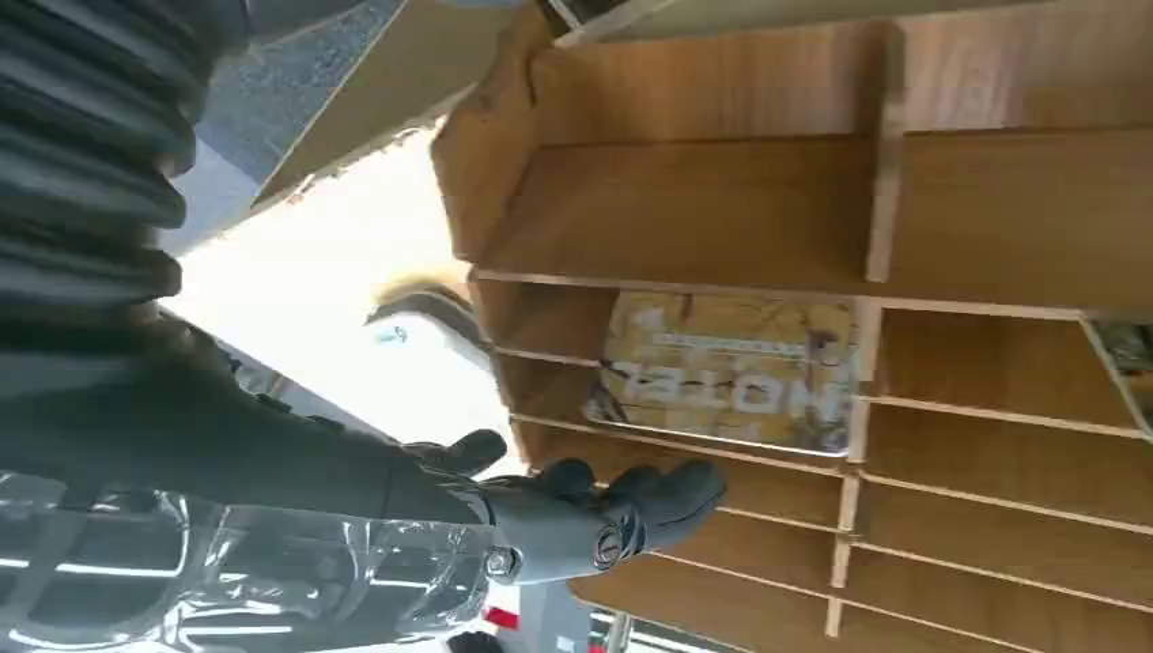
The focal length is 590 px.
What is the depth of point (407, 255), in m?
0.323
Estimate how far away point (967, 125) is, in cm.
14.5
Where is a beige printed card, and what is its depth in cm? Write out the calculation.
Pixel: (728, 372)
Endpoints: (605, 344), (855, 379)
Apparent span = √((855 − 605)² + (379 − 344)²) = 252 px
True span ≈ 5.3 cm
Distance from the camera = focal length × true span / apparent span = 590 × 5.3 / 252 = 12.4 cm
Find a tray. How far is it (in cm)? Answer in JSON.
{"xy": [707, 204], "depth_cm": 15.2}
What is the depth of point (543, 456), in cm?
19.8
